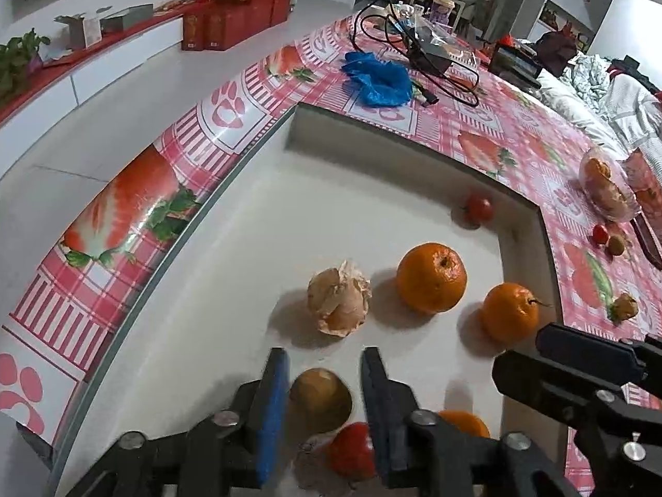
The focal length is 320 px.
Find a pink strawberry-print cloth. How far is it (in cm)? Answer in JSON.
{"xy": [133, 214], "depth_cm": 15.4}
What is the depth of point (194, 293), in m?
0.15
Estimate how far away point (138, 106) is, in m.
1.12
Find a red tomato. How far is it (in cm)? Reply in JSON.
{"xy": [352, 447], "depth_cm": 10.8}
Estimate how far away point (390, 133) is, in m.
0.21
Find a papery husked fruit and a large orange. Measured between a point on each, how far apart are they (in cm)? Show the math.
Papery husked fruit: pixel (339, 300), depth ≈ 13.8 cm
Large orange: pixel (430, 277), depth ≈ 15.0 cm
Gap in the image plane ≈ 4.7 cm
Depth gap = 15.0 − 13.8 = 1.2 cm
Distance = √(gap in the image plane² + depth gap²) = √(4.7² + 1.2²) = 4.9 cm
